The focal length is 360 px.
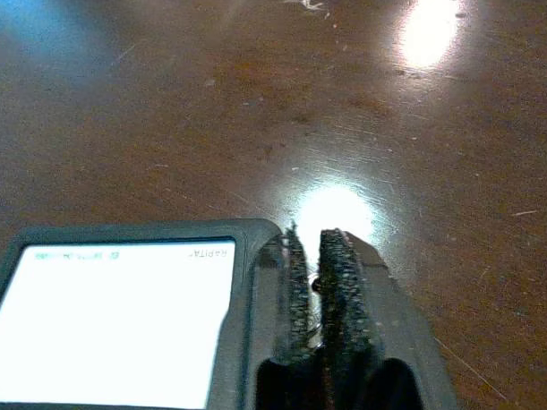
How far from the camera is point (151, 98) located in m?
0.174

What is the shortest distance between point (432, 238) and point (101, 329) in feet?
0.354

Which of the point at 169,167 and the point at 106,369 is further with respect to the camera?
the point at 169,167

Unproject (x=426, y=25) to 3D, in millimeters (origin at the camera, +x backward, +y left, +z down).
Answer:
(-164, -72, -84)

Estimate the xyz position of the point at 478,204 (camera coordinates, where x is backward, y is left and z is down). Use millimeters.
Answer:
(-120, -70, 0)

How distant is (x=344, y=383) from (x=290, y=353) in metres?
0.014

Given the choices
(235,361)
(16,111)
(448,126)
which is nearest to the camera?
(235,361)

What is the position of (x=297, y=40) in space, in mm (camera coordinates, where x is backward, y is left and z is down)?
(-177, -12, -82)

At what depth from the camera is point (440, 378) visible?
60mm

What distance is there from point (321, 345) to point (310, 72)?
0.125 m

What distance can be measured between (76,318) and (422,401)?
10.1 centimetres

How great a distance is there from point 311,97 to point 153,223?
0.280 feet

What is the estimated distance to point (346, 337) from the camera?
6.9cm

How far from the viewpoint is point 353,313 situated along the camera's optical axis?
71mm

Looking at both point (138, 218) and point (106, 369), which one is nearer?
point (106, 369)

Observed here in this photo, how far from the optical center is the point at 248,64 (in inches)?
6.85

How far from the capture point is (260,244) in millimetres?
115

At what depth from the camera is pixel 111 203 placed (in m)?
0.146

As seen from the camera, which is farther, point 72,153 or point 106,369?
point 72,153

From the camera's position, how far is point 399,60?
0.158 meters

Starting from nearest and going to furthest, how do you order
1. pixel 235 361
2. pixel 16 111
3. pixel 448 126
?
pixel 235 361 → pixel 448 126 → pixel 16 111

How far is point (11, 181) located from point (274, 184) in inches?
4.75

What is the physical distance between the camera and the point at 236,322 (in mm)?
72
